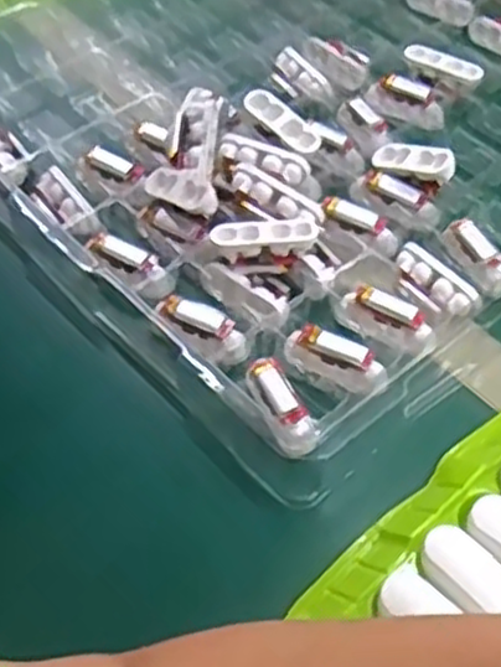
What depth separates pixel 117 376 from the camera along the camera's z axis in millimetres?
517

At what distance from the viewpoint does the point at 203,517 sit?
489mm

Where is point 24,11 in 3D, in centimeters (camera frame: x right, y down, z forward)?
(-17.5, -25.0, 69.3)

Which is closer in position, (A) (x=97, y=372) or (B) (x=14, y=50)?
(A) (x=97, y=372)

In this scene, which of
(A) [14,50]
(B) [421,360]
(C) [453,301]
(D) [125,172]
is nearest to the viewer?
(B) [421,360]

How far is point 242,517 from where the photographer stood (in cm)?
48.6

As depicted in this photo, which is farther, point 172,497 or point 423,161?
point 423,161

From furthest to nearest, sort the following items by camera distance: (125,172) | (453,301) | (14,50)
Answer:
1. (14,50)
2. (125,172)
3. (453,301)

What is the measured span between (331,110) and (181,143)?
0.456 feet

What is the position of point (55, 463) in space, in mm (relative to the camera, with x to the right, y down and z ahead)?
(-109, 73, 497)

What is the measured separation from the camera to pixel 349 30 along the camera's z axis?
0.70 m

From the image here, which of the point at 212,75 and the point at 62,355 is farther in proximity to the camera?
the point at 212,75

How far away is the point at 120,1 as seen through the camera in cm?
71.0

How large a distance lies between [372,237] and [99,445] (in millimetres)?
210

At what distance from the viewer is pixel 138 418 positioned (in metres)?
0.50

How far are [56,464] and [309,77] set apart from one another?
13.62 inches

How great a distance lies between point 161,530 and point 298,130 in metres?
0.27

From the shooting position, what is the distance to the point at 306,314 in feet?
1.68

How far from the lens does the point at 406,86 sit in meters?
0.63

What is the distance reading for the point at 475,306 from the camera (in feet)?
1.68

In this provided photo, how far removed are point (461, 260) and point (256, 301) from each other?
134mm

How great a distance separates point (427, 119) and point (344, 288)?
0.597ft

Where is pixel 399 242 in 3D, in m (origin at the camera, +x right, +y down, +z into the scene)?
(0.094, -0.057, 0.543)
